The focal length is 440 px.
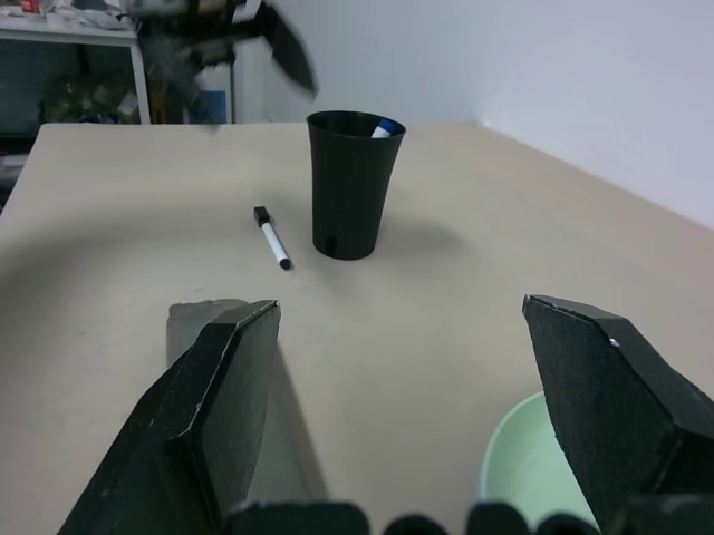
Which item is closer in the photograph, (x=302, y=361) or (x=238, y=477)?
(x=238, y=477)

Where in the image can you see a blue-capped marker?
[384,129]

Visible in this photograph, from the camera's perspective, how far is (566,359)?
0.274 feet

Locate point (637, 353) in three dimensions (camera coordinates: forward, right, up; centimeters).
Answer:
(6.9, 4.6, -1.4)

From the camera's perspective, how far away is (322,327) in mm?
302

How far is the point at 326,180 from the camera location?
1.109 ft

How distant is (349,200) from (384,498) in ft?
0.693

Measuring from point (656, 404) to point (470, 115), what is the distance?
931 millimetres

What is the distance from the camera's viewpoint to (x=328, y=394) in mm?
253

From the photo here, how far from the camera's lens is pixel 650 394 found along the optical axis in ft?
0.205

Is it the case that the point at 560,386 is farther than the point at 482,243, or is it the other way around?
the point at 482,243

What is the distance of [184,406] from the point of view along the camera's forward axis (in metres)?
0.063

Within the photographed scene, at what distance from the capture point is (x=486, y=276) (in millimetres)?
384

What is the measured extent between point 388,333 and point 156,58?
23.9cm

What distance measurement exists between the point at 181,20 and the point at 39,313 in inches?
8.41

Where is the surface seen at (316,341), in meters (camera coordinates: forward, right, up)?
(0.289, -0.022, -0.049)

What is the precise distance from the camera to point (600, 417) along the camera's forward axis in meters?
0.072

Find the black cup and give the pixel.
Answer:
[354, 184]

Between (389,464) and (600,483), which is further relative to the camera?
(389,464)
